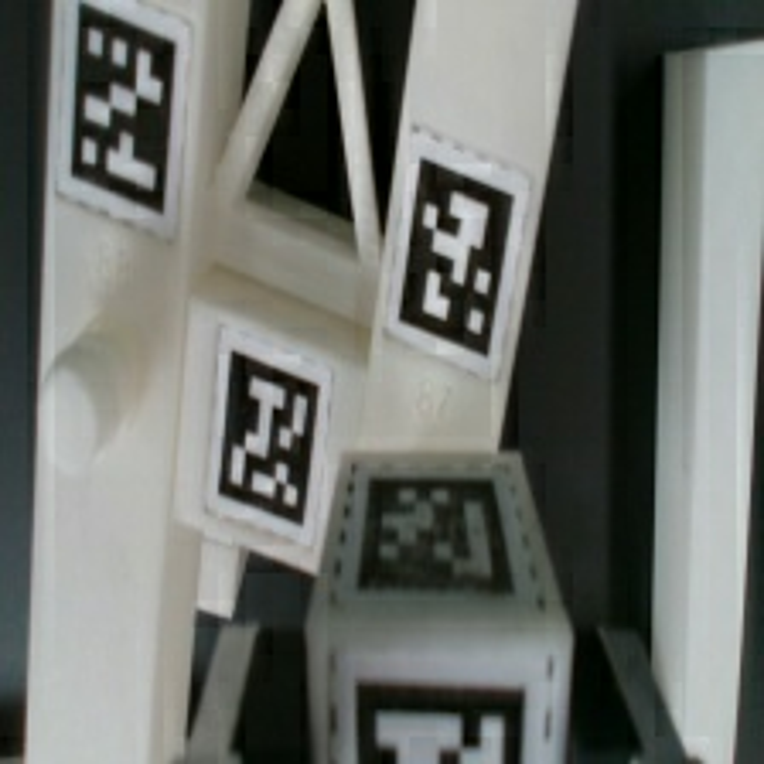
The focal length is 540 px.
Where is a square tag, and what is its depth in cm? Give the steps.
Location: (121, 148)
Opposite edges: (61, 114), (180, 122)
Apparent size = √((180 - 61)² + (122 - 114)²) = 119 px
Actual size ≈ 2.5 cm
Distance from the camera = focal length × actual size / apparent size = 540 × 2.5 / 119 = 11.3 cm
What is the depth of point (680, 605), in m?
0.208
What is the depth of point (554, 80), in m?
0.111
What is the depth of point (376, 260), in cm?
12.7
